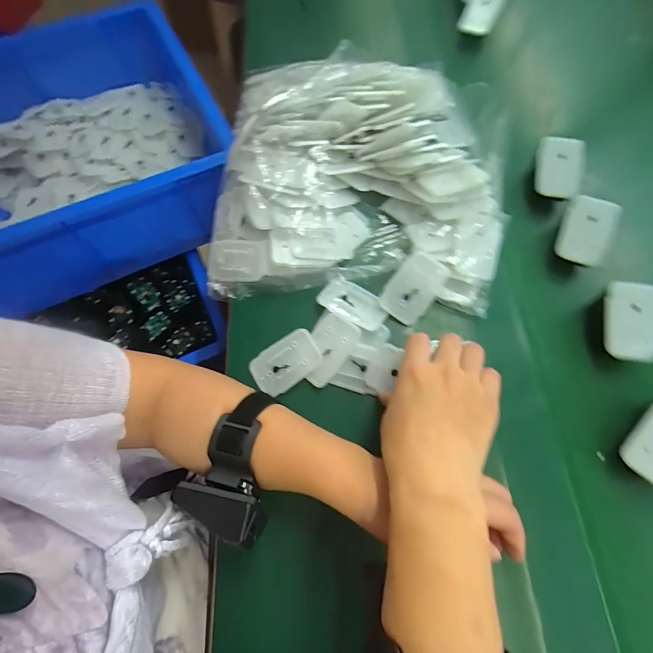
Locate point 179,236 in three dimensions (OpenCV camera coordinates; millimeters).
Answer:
(-215, -132, 484)

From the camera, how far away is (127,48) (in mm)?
557

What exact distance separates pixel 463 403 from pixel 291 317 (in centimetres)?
19.8

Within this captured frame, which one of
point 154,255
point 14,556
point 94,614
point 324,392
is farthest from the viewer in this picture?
point 154,255

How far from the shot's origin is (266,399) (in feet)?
0.917

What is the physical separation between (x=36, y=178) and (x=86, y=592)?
21.86 inches

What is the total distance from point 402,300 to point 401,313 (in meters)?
0.013

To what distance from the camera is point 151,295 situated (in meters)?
0.527

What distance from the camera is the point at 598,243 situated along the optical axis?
0.326 metres

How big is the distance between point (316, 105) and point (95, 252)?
33.3cm

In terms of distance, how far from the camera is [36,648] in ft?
0.516

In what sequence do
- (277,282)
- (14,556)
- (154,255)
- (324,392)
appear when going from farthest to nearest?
(154,255)
(277,282)
(324,392)
(14,556)

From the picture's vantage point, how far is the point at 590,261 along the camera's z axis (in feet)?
1.096

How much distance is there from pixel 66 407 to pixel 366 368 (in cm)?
23.1

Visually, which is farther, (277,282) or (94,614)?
(277,282)

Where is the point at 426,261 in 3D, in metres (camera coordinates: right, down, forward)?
(0.099, -0.064, 0.326)

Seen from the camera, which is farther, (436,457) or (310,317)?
(310,317)

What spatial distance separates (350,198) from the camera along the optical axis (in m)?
0.379

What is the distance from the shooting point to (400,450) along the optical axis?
0.207 m

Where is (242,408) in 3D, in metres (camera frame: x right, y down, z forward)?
(-0.067, 0.065, 0.261)

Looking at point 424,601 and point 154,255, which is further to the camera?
point 154,255

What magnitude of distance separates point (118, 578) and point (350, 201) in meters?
0.378

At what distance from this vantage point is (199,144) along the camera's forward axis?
1.626 feet
